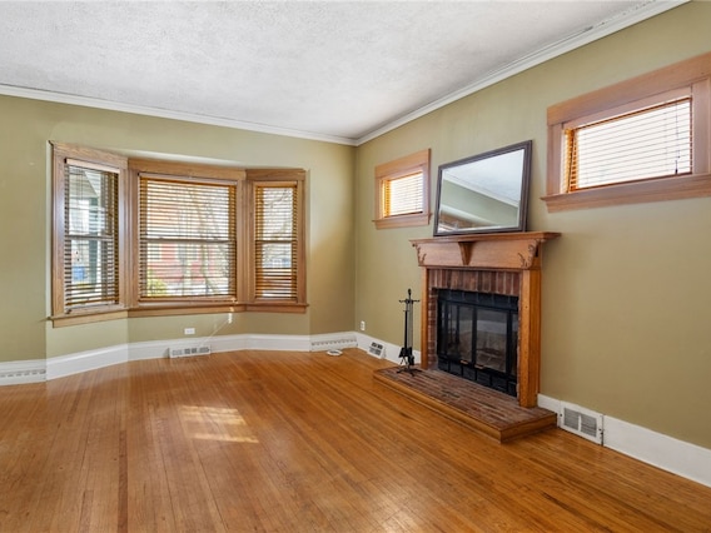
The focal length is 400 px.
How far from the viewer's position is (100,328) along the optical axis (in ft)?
14.8

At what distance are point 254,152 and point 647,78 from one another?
407cm

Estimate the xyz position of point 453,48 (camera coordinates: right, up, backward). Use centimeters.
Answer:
(78, 174, -323)

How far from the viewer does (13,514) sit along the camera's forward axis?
1.96 metres

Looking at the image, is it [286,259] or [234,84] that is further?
[286,259]

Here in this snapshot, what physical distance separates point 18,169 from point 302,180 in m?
3.11

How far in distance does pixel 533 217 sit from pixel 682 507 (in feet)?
6.82

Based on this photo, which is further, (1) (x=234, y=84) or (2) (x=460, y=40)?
(1) (x=234, y=84)

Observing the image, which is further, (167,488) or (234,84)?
(234,84)

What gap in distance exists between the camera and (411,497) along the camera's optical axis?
7.27ft

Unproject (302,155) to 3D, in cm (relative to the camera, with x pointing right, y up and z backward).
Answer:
(-74, 151, -544)

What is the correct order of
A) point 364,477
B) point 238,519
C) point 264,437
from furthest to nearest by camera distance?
point 264,437 → point 364,477 → point 238,519

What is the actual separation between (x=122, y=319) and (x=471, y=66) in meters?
4.69

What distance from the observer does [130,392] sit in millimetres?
3745

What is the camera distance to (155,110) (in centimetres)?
453

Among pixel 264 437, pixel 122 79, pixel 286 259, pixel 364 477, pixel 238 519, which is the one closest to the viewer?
pixel 238 519

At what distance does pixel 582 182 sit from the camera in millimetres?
3094

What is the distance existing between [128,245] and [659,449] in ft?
17.6

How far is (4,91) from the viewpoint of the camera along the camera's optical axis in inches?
150

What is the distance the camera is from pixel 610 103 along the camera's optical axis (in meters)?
2.87

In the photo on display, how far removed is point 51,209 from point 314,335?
338cm

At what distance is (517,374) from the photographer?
133 inches

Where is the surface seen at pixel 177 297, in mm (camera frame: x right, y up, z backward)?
(-2348, -402, -5148)
